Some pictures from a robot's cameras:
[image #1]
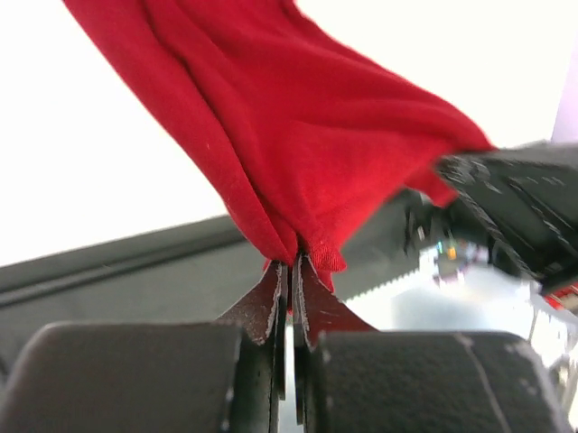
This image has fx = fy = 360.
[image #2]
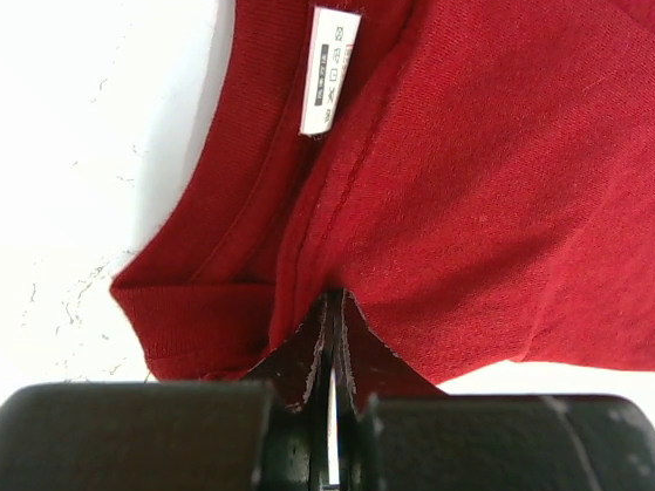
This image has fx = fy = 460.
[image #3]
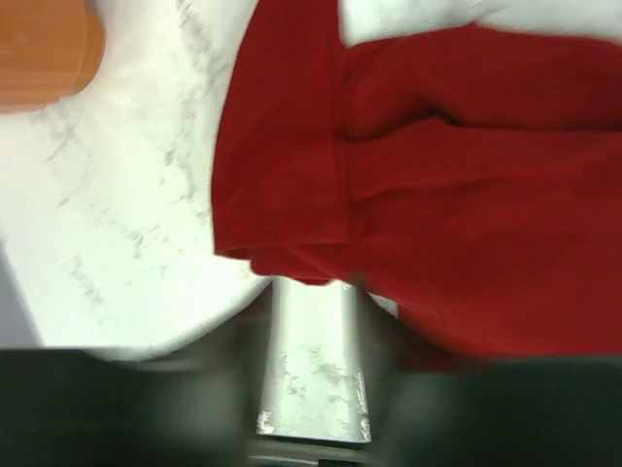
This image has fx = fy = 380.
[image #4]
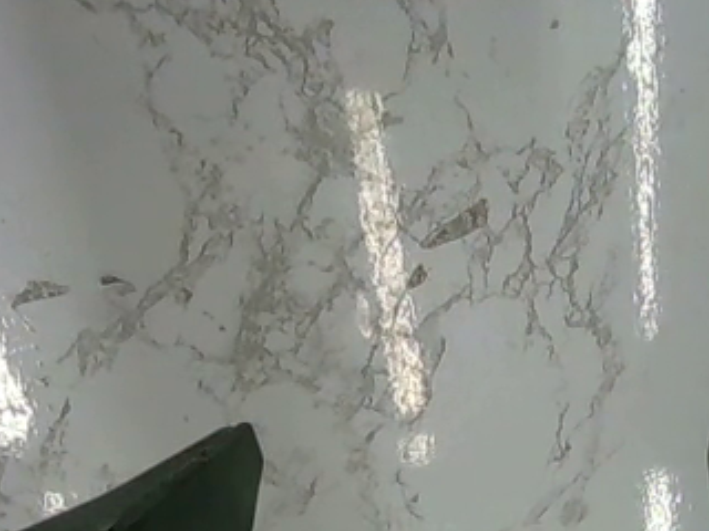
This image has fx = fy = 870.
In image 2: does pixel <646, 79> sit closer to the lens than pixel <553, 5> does nope
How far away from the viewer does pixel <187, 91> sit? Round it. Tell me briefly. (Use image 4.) Pixel <187, 91> is at a depth of 25 centimeters.
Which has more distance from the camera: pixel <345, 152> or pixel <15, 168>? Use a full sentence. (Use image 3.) Measured from the camera, the farther of pixel <15, 168> and pixel <345, 152> is pixel <15, 168>.
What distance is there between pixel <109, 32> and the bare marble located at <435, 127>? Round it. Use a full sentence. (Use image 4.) The vector from pixel <109, 32> to the bare marble located at <435, 127> has a length of 10 centimeters.
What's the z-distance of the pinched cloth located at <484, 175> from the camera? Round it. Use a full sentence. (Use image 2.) The pinched cloth located at <484, 175> has a depth from the camera of 14 centimeters.
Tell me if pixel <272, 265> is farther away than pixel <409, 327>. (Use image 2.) nope
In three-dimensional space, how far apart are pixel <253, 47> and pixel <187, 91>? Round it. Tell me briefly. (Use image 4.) Straight-line distance, pixel <253, 47> to pixel <187, 91>: 2 centimeters.
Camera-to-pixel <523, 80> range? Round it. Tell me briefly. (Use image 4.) Along the camera's viewing axis, pixel <523, 80> is 28 centimeters out.
